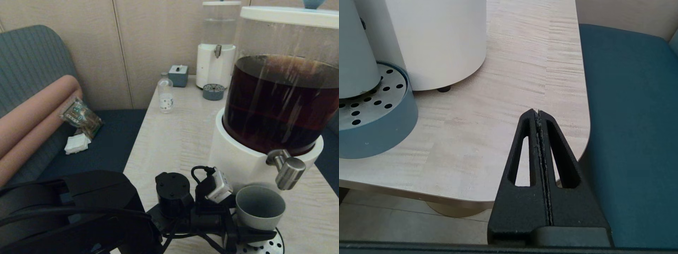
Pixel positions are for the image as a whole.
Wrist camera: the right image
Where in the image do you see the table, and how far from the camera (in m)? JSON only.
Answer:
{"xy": [514, 81], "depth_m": 0.356}

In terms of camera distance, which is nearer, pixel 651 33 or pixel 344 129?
pixel 344 129

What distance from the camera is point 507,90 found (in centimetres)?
34.2

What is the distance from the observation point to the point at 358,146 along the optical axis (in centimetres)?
24.2

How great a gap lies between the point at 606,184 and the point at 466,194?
1.514ft

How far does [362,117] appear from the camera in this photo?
0.774 feet

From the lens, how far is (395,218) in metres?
0.959

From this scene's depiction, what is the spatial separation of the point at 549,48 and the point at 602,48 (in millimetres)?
699

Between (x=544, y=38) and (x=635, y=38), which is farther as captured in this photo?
(x=635, y=38)

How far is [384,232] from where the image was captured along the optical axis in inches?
36.43

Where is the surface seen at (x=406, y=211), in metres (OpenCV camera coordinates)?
(-0.434, 0.362, 0.978)

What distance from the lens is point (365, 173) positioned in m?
0.247

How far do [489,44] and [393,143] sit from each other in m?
0.258

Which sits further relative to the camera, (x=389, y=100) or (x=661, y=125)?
(x=661, y=125)

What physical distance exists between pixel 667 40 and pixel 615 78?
0.602m

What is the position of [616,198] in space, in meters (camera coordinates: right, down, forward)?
(0.268, 0.176, 0.552)

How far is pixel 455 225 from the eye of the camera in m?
0.941

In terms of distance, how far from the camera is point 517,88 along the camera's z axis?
0.345 meters
